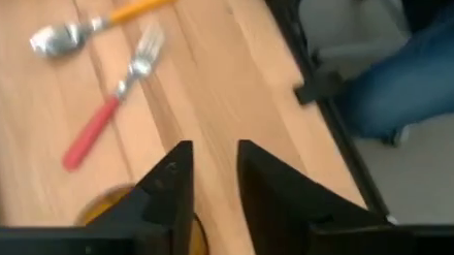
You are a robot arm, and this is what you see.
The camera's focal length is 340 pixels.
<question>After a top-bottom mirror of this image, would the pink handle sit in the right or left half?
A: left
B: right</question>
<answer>A</answer>
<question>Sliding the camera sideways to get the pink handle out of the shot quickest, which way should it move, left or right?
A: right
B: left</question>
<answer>A</answer>
